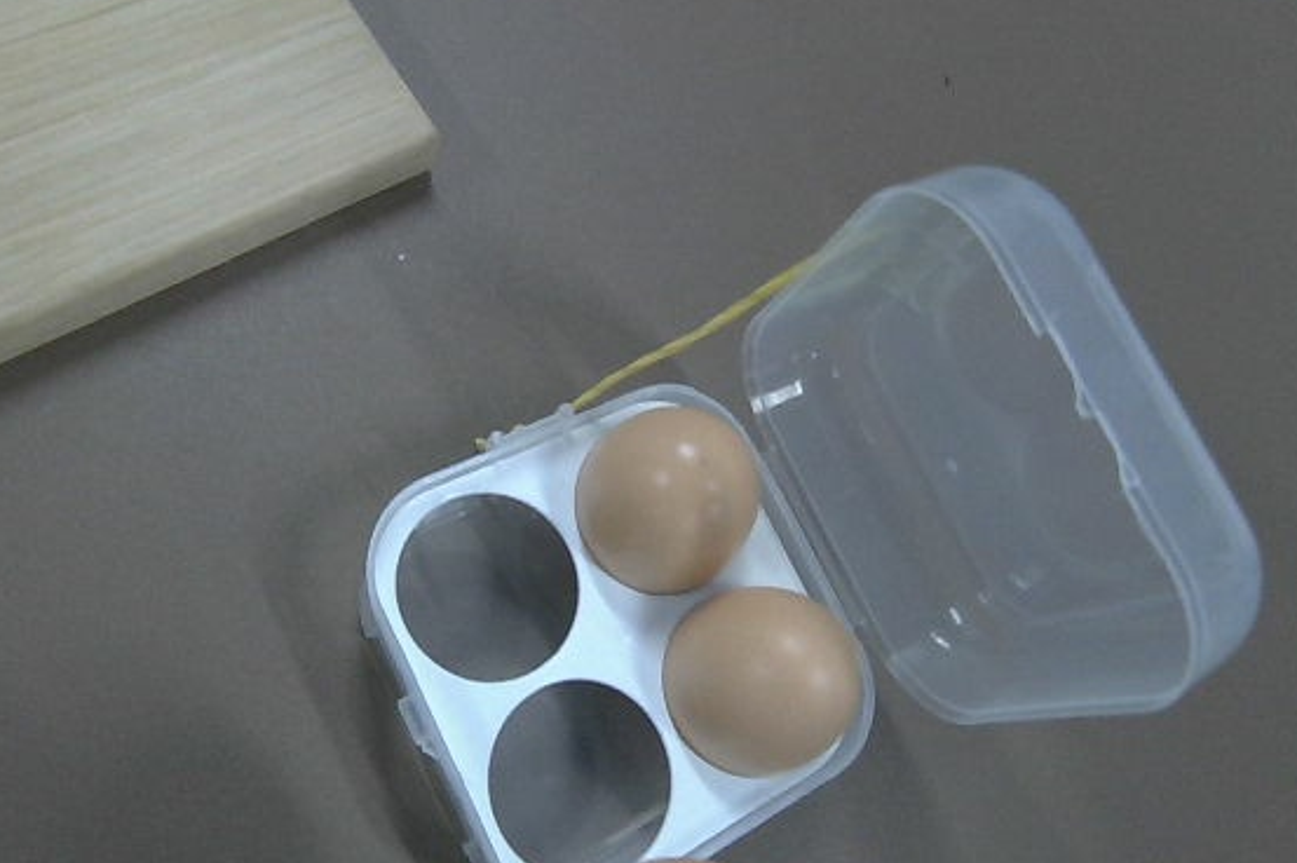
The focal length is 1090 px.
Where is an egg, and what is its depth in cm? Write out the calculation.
Position in the image: (669, 486)
Opposite edges: (575, 500), (758, 500)
Span in pixels = 758 − 575 = 183 px
True span ≈ 4.2 cm
Distance from the camera = focal length × true span ÷ span in pixels = 1090 × 4.2 ÷ 183 = 25.0 cm
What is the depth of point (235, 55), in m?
0.28
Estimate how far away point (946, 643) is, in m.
0.26
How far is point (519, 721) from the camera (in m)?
0.27
